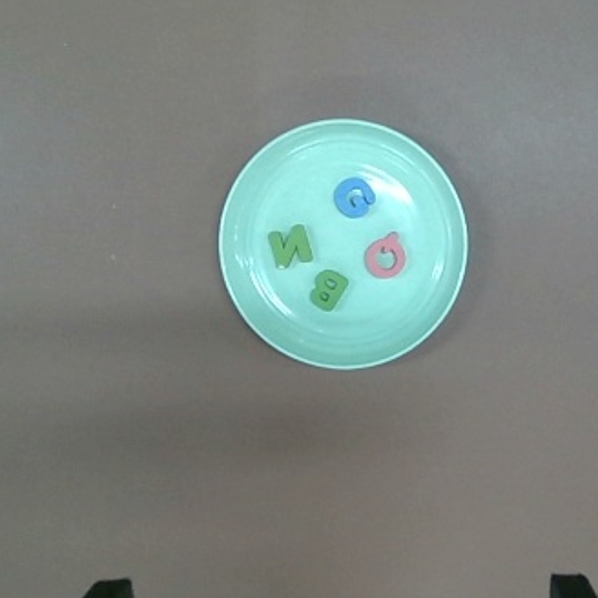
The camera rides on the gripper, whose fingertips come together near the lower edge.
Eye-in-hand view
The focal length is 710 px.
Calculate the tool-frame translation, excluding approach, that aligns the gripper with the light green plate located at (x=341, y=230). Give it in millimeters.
Left 24 mm / up 95 mm

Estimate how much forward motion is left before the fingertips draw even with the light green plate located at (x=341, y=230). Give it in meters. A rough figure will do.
0.43 m

